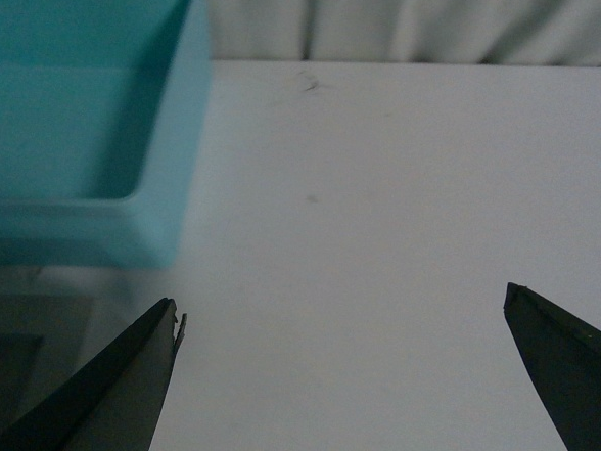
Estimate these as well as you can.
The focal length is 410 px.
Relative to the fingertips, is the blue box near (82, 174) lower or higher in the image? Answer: higher
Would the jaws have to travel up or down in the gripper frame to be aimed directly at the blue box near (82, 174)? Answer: down
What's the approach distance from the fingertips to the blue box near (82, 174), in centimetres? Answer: about 24.2cm
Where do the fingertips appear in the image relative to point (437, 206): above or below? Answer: below
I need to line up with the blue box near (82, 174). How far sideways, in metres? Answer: left by 0.189m
